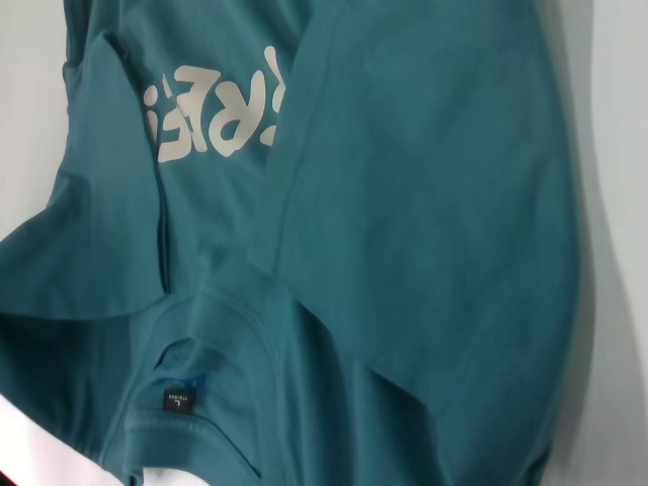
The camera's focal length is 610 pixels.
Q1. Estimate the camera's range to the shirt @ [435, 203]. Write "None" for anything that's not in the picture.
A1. Roughly 9.2in.

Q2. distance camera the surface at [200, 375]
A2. Estimated at 13.5in.

